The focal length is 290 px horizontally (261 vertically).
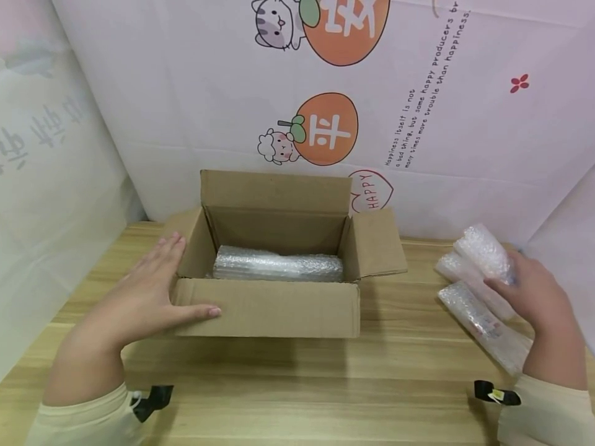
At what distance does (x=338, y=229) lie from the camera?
566 millimetres

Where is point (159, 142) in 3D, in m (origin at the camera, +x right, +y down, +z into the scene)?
(-0.280, -0.182, 0.628)

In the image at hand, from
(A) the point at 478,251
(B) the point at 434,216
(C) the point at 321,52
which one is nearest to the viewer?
(C) the point at 321,52

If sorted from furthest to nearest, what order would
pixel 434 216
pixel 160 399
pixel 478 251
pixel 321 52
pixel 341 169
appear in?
1. pixel 434 216
2. pixel 341 169
3. pixel 478 251
4. pixel 321 52
5. pixel 160 399

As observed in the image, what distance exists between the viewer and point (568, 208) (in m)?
0.645

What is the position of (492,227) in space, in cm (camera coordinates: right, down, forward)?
(49.4, 1.3, 70.9)

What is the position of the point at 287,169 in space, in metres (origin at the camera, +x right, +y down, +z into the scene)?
(-0.020, -0.128, 0.638)

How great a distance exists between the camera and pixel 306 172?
636 mm

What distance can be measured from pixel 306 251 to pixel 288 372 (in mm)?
242

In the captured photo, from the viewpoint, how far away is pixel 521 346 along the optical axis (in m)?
0.500

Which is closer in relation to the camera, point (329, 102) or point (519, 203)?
point (329, 102)

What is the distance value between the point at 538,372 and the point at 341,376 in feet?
0.919

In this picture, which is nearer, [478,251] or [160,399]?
[160,399]

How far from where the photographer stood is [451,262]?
65.5 cm

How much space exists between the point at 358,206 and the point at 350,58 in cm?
34.5

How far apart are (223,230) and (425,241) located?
1.716 feet

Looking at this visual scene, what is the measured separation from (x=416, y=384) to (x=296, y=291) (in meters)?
0.280

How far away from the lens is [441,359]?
1.675 feet

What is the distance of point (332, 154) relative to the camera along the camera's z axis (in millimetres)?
604

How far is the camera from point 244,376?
48.4 cm

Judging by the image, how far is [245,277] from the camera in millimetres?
507

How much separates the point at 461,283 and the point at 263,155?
0.512 m

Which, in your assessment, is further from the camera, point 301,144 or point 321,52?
point 301,144
